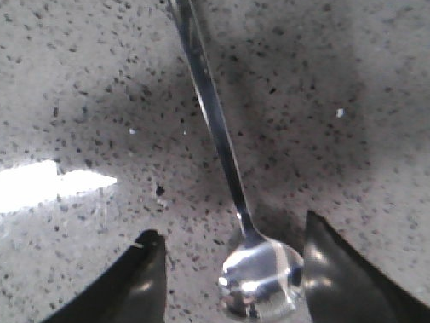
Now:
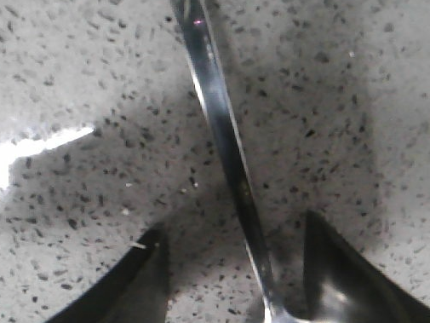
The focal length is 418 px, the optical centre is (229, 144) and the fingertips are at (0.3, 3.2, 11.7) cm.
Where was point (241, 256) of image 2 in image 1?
[222, 193]
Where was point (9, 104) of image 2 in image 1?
[43, 66]
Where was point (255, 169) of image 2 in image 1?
[231, 119]
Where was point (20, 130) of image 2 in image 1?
[50, 87]
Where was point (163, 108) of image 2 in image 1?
[158, 70]
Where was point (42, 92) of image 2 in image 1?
[67, 57]
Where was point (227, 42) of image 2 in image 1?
[206, 18]
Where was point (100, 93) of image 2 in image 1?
[111, 57]
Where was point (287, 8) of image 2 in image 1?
out of view
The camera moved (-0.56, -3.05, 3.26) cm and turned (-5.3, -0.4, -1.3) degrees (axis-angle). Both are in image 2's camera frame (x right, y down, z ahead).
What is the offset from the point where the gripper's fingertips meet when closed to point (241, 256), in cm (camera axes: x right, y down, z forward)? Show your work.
Same point in image 1: (222, 193)
Lens distortion: small
Without the rotation = (222, 193) rotated by (5.3, 0.4, 1.3) degrees = (224, 154)
Disparity in y = 154 - 256 = -102 px
Pixels from centre = 154 - 144 = 10 px
Depth = (focal length * move down - pixels from centre * move ahead) / disparity = (418 * (-3.05) - 10 * 3.26) / (-102) = (-1274.9 - 32.6) / (-102) = -1307.5 / (-102) = 12.8 cm
Right of the camera = (x - centre x) * depth / focal length = (241 - 229) * 12.8 / 418 = 0.4 cm
Down from the camera = (y - centre y) * depth / focal length = (256 - 144) * 12.8 / 418 = 3.4 cm
From the fingertips = (right, down, depth) - fingertips = (0.4, 3.4, 12.8) - (0.3, 3.2, 11.7) = (0.1, 0.2, 1.1) cm
Is that point where the fingertips would close? maybe
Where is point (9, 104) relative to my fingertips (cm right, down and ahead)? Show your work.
Same point in image 1: (43, 66)
Lens distortion: small
Without the rotation = (43, 66) rotated by (5.3, 0.4, 1.3) degrees = (45, 21)
Disparity in y = 21 - 104 = -83 px
Pixels from centre = 21 - 144 = -123 px
Depth = (focal length * move down - pixels from centre * move ahead) / disparity = (418 * (-3.05) - (-123) * 3.26) / (-83) = (-1274.9 - (-400.98)) / (-83) = -873.92 / (-83) = 10.5 cm
Right of the camera = (x - centre x) * depth / focal length = (9 - 229) * 10.5 / 418 = -5.5 cm
Down from the camera = (y - centre y) * depth / focal length = (104 - 144) * 10.5 / 418 = -1.0 cm
From the fingertips = (right, down, depth) - fingertips = (-5.5, -1.0, 10.5) - (0.3, 3.2, 11.7) = (-5.8, -4.2, -1.2) cm
Is that point where the fingertips would close? no
